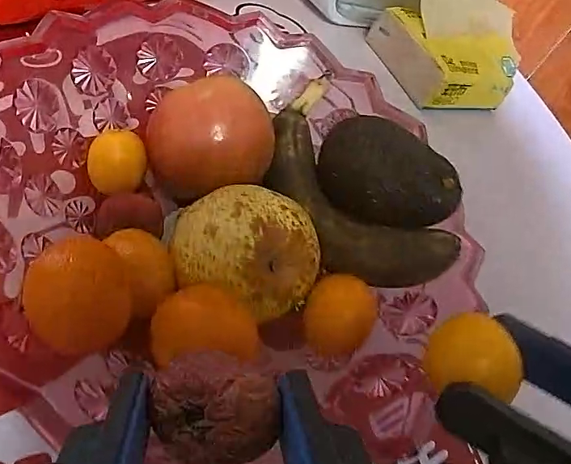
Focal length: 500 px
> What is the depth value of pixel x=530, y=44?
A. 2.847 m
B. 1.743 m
B
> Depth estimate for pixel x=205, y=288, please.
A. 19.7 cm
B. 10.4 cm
A
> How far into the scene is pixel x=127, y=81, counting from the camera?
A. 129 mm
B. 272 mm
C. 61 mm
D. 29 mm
B
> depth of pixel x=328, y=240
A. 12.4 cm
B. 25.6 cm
B
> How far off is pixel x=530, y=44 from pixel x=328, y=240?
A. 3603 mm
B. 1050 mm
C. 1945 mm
C
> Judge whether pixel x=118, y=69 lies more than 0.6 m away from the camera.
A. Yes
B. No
B
